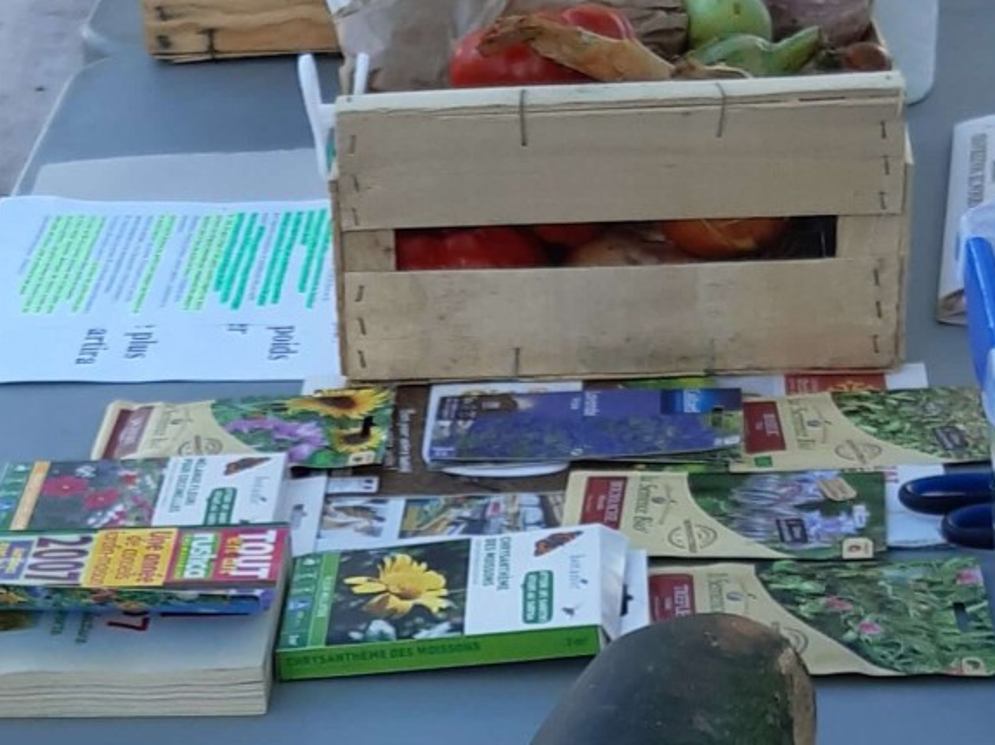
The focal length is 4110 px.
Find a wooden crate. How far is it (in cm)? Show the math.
Location: (621, 186)
Edges: (335, 238), (907, 219)
Size in the image = sqrt((907 - 335)**2 + (238 - 219)**2) = 572 px
Real size ~ 29.9 cm
Distance from the camera = focal length * real size / size in the image = 4110 * 29.9 / 572 = 214.8 cm
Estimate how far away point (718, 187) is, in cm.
213.7
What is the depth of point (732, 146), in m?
2.12
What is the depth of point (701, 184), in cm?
213.7
